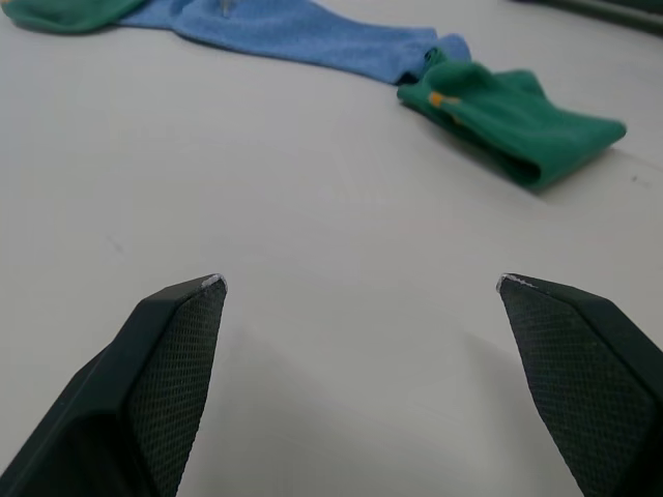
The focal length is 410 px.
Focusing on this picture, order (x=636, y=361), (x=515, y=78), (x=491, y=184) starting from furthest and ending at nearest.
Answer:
(x=515, y=78) > (x=491, y=184) > (x=636, y=361)

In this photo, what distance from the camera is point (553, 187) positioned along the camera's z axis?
7.55 inches

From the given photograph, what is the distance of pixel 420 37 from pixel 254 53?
0.401 ft

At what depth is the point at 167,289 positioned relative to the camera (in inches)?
3.37

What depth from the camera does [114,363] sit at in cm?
6.1

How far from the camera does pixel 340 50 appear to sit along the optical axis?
0.269 meters

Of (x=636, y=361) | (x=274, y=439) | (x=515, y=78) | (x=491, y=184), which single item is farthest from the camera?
(x=515, y=78)

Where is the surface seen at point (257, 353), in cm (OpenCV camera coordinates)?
(-2.0, 2.8, 10.8)

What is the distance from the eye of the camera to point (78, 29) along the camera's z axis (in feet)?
0.864

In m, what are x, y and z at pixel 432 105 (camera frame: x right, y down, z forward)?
(0.055, -0.078, 0.220)

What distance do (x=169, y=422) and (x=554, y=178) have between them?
191mm

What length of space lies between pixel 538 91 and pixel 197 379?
0.819 ft

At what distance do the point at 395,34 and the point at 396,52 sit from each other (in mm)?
30

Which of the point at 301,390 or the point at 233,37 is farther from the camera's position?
the point at 233,37

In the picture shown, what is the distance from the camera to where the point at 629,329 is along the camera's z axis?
0.220ft

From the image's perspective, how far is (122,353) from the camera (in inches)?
2.45

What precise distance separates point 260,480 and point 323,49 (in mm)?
261

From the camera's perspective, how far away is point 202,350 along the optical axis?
3.34 inches

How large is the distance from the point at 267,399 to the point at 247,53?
0.776ft

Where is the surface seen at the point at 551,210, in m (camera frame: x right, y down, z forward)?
(0.098, -0.017, 0.180)

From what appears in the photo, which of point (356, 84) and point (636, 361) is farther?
point (356, 84)

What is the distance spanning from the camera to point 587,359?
0.224 feet

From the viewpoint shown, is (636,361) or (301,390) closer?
(636,361)
